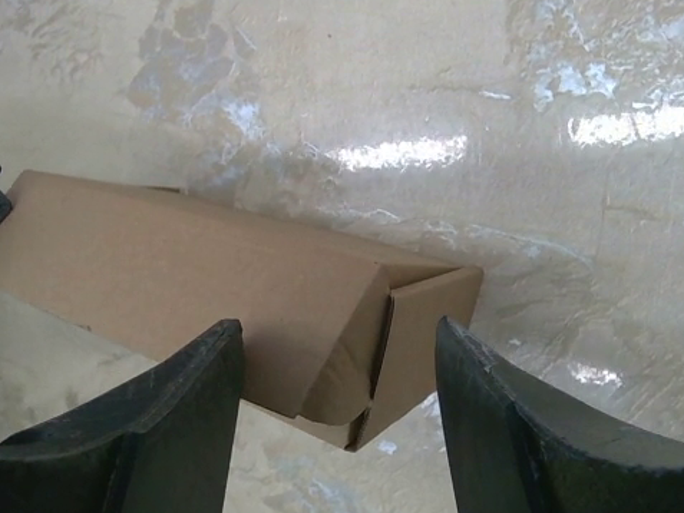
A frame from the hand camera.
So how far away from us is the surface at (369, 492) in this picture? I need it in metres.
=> Approx. 0.274 m
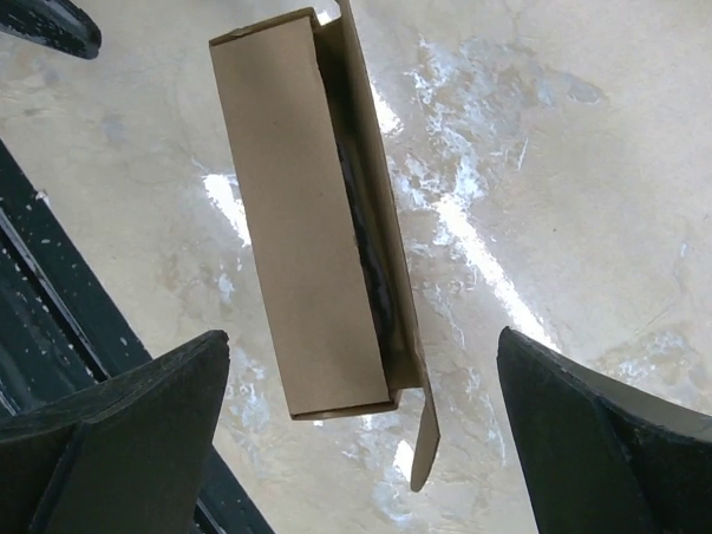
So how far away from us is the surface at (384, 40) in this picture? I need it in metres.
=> Approx. 0.296 m
